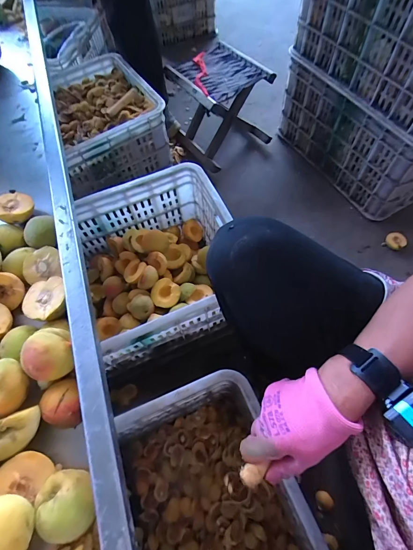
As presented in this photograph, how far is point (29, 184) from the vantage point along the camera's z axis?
57.5cm

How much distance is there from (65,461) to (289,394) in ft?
0.920

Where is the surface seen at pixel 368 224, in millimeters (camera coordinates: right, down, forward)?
(493, -153, 908)

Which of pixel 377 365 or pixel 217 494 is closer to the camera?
pixel 377 365

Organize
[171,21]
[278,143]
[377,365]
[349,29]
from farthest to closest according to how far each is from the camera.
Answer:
[171,21] > [278,143] > [349,29] > [377,365]

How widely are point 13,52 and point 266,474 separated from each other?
3.596 ft

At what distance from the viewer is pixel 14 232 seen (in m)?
0.465

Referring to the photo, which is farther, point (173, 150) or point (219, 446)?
point (173, 150)

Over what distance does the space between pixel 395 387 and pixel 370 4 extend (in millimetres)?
750

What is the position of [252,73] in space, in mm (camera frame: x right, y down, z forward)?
(138, -607, 896)

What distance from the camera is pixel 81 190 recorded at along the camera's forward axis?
0.868 meters

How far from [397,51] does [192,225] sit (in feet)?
1.964

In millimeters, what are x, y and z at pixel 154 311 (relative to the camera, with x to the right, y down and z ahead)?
(-120, 85, 689)

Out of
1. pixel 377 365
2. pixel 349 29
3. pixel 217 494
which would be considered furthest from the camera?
pixel 349 29

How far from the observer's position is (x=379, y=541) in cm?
33.3

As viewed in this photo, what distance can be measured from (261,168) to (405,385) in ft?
2.874

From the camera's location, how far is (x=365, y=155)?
81.7 cm

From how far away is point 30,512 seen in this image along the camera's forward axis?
28.9cm

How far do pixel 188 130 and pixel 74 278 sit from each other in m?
1.034

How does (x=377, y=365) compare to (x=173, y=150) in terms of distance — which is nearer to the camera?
(x=377, y=365)

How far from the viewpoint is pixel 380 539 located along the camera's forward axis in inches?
13.12

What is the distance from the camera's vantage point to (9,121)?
0.628 meters

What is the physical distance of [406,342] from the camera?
1.058 feet
